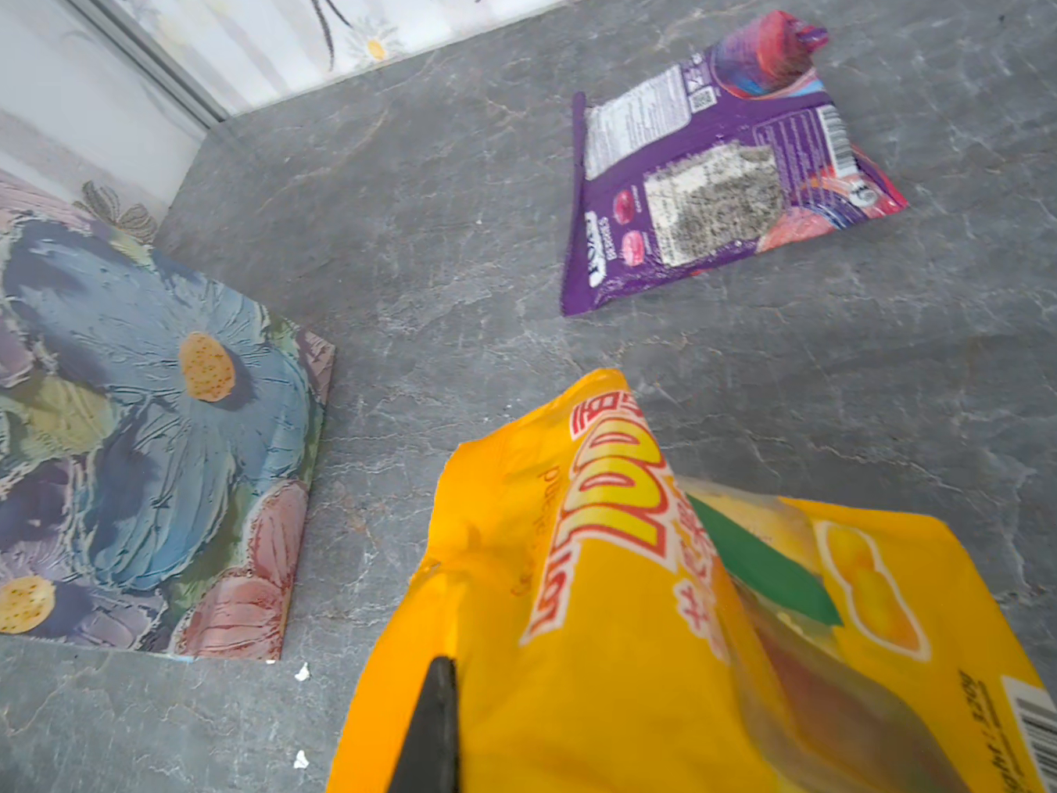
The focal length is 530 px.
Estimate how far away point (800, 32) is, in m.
0.266
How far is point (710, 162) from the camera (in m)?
0.267
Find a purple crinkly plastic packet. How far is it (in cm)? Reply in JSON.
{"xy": [721, 167], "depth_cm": 26.5}
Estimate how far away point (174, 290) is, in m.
0.289
